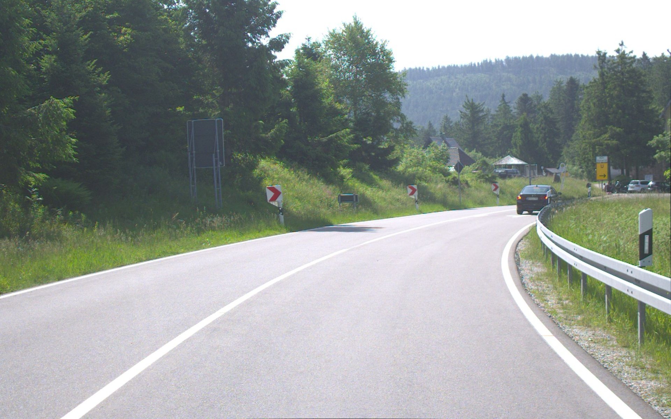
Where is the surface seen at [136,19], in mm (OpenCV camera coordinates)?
(-7000, -6563, 42601)

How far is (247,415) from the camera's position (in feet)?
26.1

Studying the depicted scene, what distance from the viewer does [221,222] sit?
1493 inches

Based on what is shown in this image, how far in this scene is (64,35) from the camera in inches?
1443

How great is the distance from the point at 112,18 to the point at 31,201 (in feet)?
28.6

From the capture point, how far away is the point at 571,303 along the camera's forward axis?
16088mm

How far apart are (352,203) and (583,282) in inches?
1481

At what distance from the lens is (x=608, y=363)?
35.7 ft

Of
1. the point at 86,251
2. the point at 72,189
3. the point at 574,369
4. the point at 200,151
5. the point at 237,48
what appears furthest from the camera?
the point at 237,48

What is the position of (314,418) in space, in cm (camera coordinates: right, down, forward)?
(-13, 139, 786)

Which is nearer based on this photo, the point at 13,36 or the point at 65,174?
the point at 13,36

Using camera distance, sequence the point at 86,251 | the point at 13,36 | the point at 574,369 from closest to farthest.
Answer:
the point at 574,369, the point at 86,251, the point at 13,36

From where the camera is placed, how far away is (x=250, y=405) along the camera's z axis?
828 centimetres

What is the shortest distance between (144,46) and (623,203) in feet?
76.6

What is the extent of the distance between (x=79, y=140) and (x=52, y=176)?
3.11 metres

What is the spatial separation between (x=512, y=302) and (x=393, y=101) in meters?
62.8

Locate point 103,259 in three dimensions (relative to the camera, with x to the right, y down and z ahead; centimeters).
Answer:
(-426, 100, 2223)

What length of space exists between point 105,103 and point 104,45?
3760mm

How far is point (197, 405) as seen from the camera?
330 inches

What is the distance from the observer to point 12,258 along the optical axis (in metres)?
19.7

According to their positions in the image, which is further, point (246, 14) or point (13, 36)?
point (246, 14)

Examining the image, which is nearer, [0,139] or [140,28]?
[0,139]

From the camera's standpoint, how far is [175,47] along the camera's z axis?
44.9m
